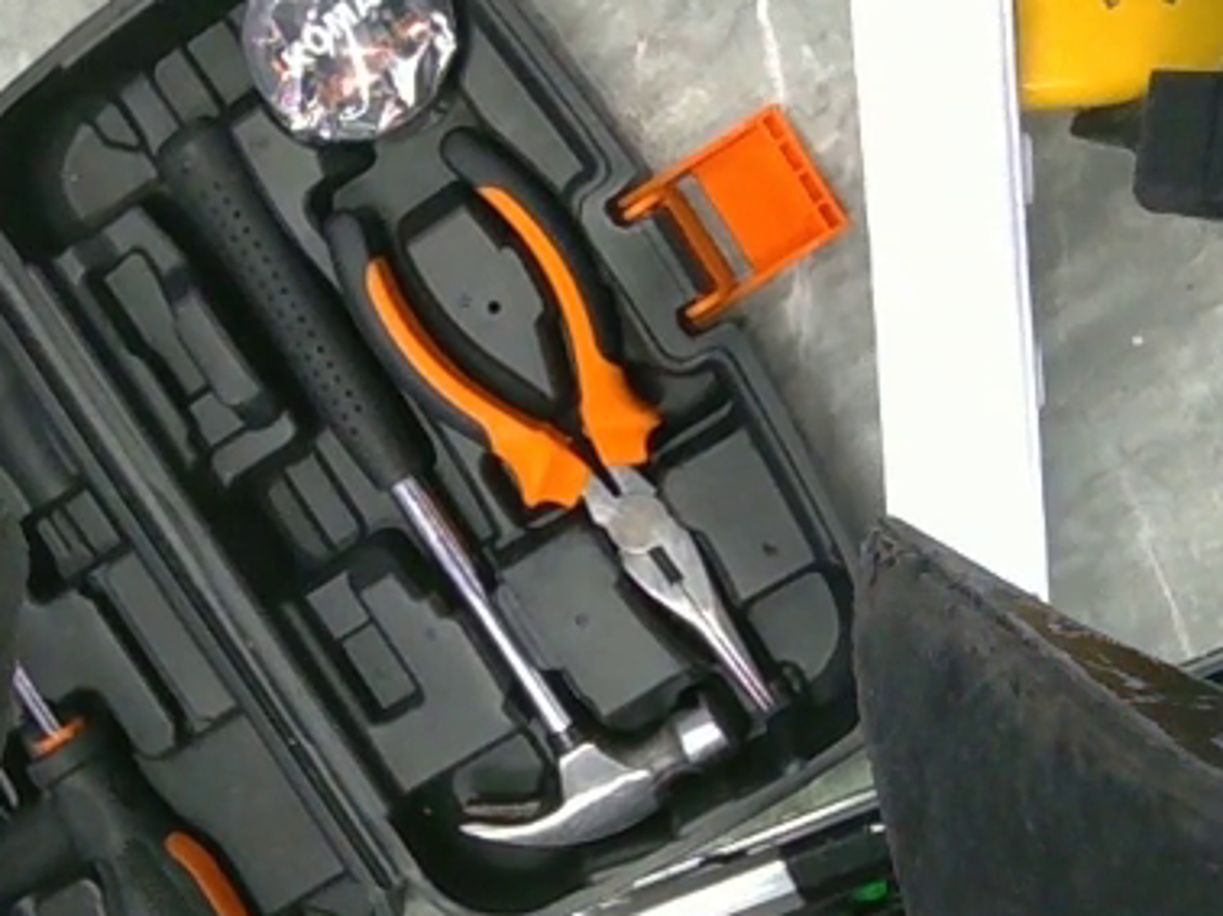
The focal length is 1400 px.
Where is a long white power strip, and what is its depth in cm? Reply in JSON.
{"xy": [930, 127], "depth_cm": 27.1}
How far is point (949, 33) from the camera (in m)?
0.27
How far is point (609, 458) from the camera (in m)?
0.35
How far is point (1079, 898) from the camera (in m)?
0.09
